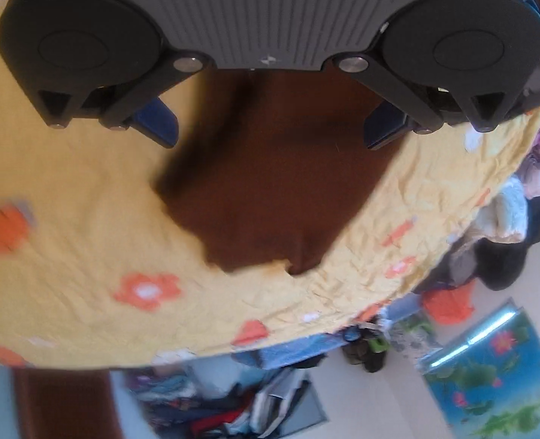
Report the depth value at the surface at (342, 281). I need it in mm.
The camera is 559 mm from the surface at (342, 281).

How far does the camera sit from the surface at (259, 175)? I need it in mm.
Around 216 mm.

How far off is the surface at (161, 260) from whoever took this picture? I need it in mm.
Estimated at 314 mm.

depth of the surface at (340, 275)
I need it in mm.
Its depth is about 530 mm.

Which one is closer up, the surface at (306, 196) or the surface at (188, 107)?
The surface at (188, 107) is closer.

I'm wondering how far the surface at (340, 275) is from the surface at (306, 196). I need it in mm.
About 315 mm apart.

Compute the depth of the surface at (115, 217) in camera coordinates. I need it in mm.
About 242 mm.

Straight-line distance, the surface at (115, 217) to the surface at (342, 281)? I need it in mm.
About 454 mm.

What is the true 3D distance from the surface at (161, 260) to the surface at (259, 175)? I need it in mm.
Around 176 mm.

